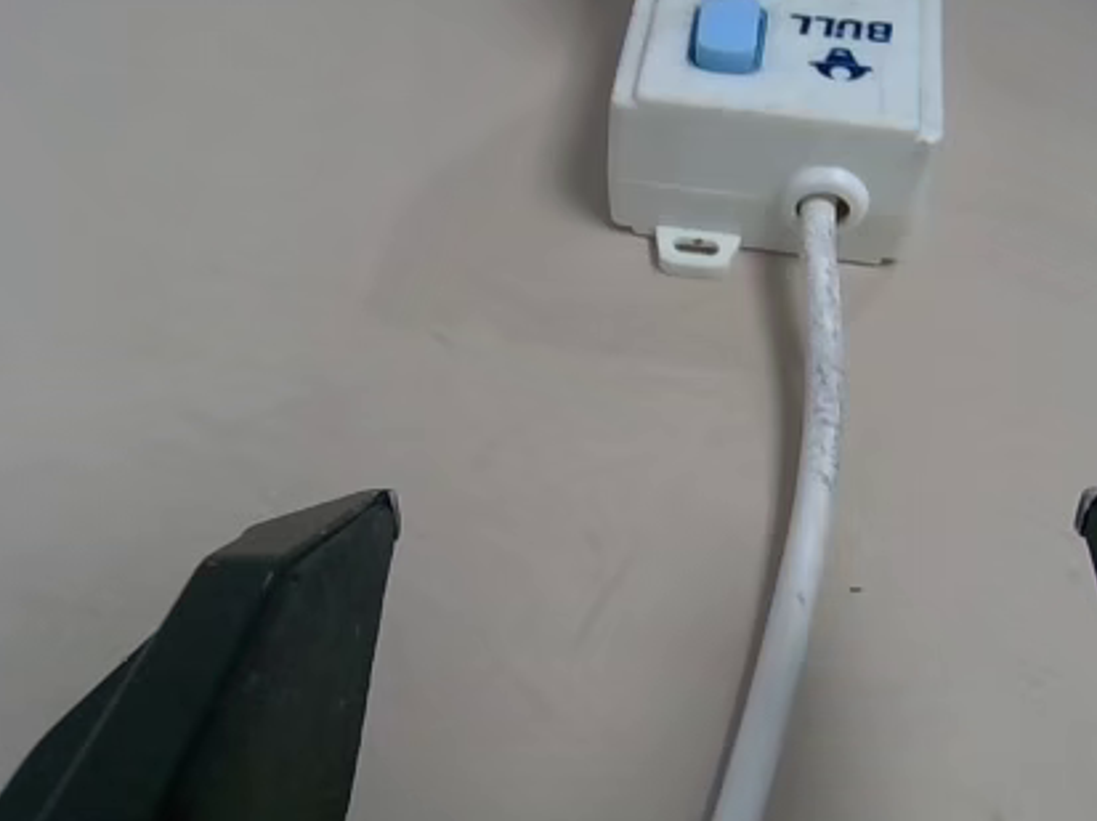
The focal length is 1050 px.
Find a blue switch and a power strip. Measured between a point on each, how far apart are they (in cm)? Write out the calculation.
Blue switch: at (729, 35), depth ≈ 17.6 cm
Power strip: at (782, 83), depth ≈ 17.6 cm
Difference across the image ≈ 1.2 cm
Depth difference = 17.6 - 17.6 = 0.0 cm
Straight-line distance = √(difference across the image² + depth difference²) = √(1.2² + 0.0²) = 1.2 cm
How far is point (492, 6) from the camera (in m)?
0.237
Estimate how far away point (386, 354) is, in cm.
18.9
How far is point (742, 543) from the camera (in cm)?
17.1
